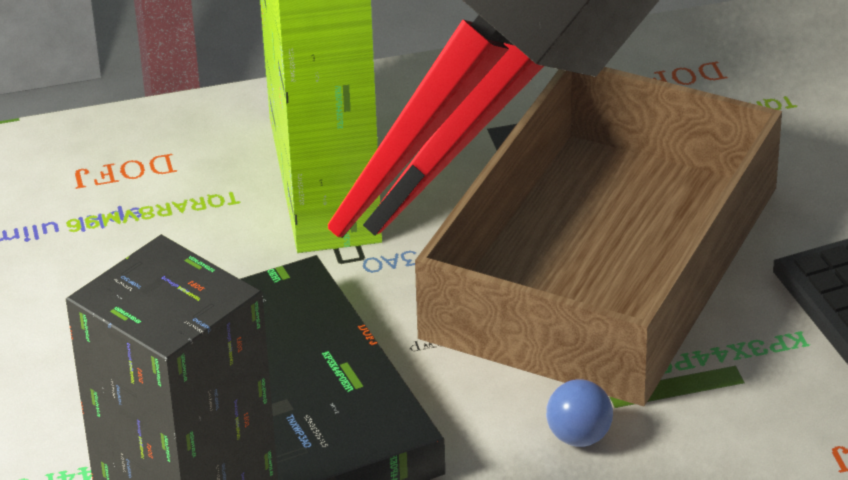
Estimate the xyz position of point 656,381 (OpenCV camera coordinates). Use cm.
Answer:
(14.2, 8.7, 157.0)

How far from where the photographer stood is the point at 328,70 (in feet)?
5.233

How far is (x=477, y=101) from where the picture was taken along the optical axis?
110.8cm

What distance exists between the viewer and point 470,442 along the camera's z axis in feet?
5.049

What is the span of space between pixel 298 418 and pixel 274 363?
5.2cm

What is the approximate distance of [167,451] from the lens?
4.303 ft

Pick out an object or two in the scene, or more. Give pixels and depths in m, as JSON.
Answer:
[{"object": "ball", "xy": [579, 413], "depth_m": 1.508}]

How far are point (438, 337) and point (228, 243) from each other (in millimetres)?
174

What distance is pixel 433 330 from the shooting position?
160.2 cm

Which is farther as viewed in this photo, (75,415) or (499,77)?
(75,415)

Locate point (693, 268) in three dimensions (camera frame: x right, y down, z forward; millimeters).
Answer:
(166, 18, 1581)

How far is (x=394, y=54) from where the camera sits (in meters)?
3.344

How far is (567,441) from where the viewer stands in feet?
4.982

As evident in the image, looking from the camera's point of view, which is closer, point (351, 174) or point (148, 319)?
point (148, 319)

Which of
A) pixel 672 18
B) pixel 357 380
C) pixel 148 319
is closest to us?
pixel 148 319

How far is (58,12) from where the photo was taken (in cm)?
323.6

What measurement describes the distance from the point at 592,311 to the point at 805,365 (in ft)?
0.490

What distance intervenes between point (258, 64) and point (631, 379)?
1842 millimetres
